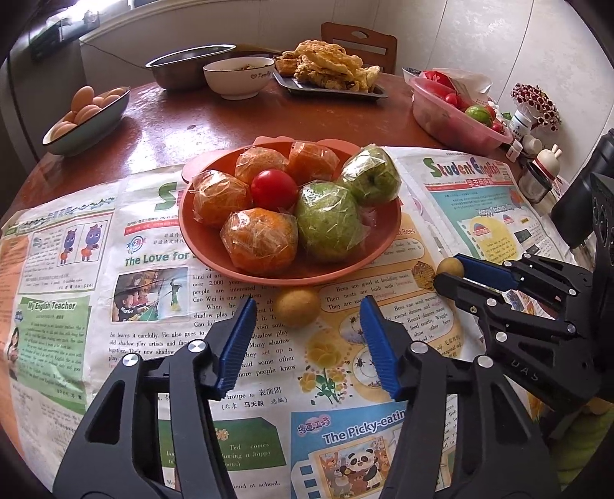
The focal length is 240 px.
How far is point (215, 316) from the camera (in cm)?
13.0
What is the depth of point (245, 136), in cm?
24.7
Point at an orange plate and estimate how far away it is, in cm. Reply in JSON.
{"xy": [203, 240], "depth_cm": 13.9}
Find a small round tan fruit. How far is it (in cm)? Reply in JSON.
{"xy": [295, 305], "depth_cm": 11.9}
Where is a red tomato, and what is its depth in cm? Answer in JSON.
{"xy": [273, 187], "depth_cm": 14.5}
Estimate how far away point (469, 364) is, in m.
0.065
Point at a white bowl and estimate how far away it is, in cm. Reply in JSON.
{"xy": [235, 83], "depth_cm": 27.4}
